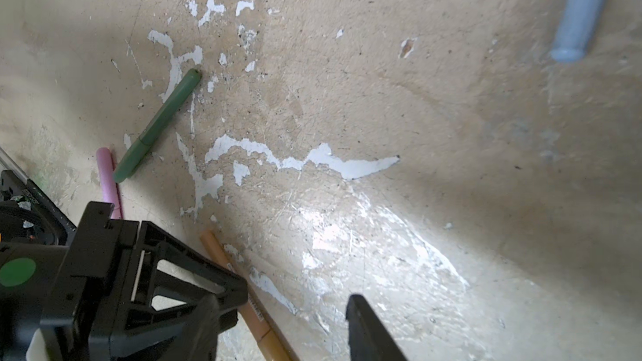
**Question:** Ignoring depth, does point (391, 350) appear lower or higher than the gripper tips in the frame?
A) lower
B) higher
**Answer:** A)

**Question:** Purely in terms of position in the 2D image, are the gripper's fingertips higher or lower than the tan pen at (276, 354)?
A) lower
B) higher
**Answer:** B)

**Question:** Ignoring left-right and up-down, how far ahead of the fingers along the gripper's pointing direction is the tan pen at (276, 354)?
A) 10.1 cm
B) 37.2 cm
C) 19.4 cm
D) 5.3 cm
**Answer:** D)

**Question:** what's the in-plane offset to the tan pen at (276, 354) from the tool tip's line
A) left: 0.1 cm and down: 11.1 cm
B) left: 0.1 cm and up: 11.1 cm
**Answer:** A)

